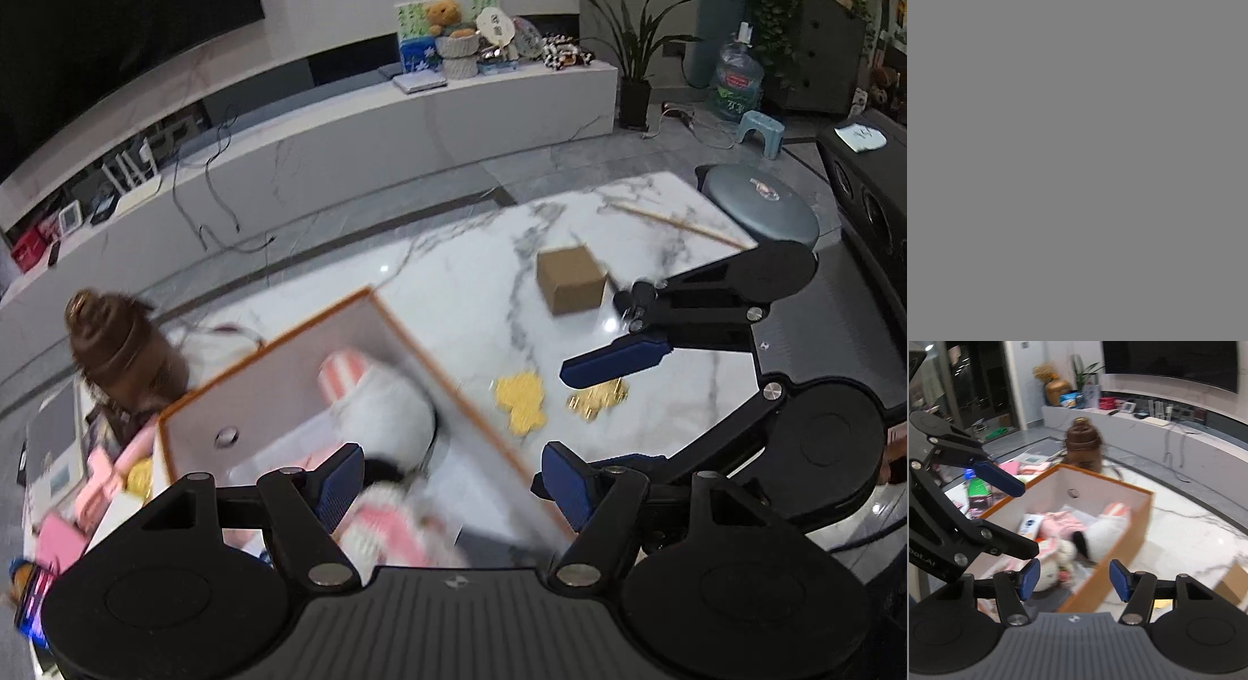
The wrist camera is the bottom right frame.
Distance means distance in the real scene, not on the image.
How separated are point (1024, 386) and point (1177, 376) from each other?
197.3 cm

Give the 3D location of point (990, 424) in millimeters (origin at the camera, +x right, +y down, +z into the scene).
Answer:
(-1536, -1533, 2978)

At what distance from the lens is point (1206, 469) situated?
1.09 meters

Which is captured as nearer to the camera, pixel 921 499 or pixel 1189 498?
pixel 921 499

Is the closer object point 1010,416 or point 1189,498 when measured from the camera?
point 1189,498

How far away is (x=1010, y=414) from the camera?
2.62 meters

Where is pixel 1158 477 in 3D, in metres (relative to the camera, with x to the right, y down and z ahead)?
(0.560, -0.232, 1.281)

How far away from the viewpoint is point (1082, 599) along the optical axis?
0.664 feet

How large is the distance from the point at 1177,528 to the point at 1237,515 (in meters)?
0.94

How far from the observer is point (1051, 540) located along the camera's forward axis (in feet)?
0.96

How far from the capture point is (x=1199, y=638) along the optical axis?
1.52 inches

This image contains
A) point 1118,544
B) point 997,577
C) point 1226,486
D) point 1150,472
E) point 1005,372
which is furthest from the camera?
point 1005,372

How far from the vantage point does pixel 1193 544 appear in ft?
1.15

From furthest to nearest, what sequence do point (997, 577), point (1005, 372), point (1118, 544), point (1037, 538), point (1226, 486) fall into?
1. point (1005, 372)
2. point (1226, 486)
3. point (1037, 538)
4. point (1118, 544)
5. point (997, 577)

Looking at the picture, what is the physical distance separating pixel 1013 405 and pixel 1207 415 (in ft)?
7.88

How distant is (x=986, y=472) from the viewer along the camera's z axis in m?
0.15

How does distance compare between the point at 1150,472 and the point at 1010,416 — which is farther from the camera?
the point at 1010,416

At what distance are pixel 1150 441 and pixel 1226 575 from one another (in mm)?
1338

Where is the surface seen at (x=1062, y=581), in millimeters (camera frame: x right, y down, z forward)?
(-23, 104, 275)

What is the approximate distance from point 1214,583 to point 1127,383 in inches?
70.45

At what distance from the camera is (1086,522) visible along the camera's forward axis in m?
0.43

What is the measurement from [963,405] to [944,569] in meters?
3.26

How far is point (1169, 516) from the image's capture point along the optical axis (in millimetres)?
420
